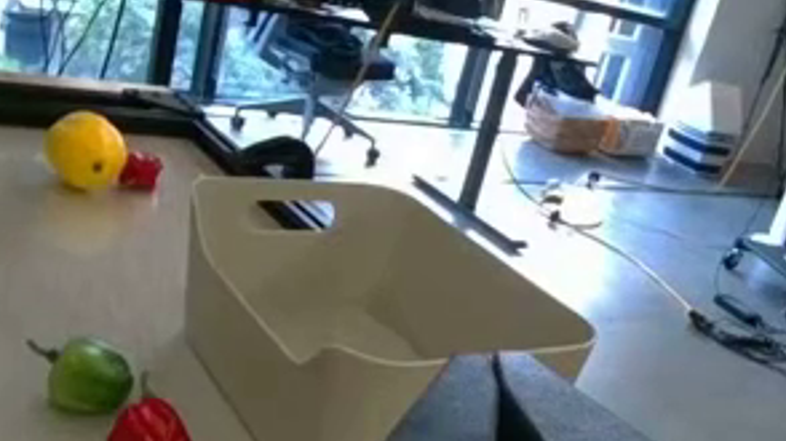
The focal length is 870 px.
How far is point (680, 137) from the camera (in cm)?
545.6
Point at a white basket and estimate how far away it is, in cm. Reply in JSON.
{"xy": [338, 308], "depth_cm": 52.9}
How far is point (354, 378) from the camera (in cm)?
32.5
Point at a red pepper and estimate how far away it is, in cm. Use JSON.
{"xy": [148, 436], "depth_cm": 34.4}
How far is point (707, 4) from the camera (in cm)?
521.2
